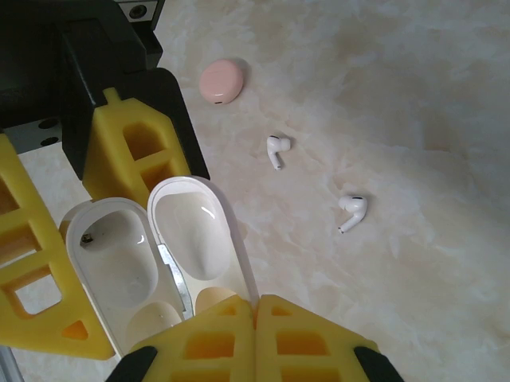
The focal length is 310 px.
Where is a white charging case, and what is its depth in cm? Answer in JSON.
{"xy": [153, 268], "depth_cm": 8.7}
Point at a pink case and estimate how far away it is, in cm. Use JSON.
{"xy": [221, 77], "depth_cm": 32.3}
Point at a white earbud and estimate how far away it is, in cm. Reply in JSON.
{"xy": [355, 204], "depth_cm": 24.9}
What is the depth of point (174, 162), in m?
0.09
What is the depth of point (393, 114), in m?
0.27
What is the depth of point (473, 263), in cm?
22.2
